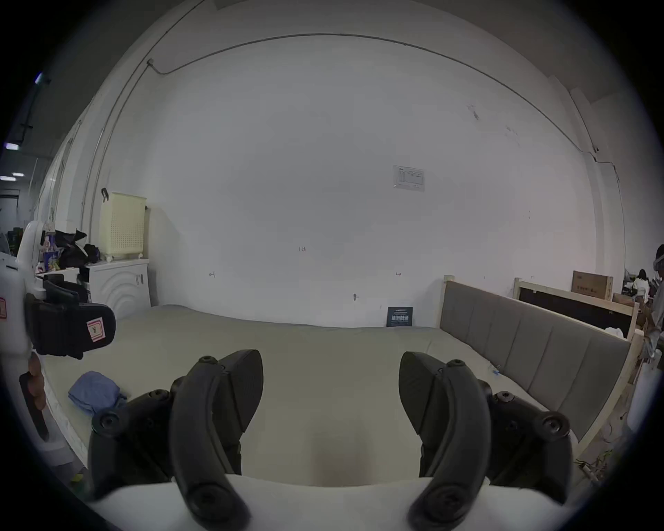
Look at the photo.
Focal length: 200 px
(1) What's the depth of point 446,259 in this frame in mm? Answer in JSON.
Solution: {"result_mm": 1173}
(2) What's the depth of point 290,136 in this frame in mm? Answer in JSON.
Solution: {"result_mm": 1112}
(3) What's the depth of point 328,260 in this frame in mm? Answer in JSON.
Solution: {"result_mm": 1176}
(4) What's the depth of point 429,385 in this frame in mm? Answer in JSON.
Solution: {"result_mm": 72}
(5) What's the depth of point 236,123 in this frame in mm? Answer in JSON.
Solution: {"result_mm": 1094}
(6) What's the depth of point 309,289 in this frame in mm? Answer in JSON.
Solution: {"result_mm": 1185}
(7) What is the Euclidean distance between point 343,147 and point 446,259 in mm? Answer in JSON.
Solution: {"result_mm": 1003}
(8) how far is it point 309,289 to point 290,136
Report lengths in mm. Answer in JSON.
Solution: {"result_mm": 1018}
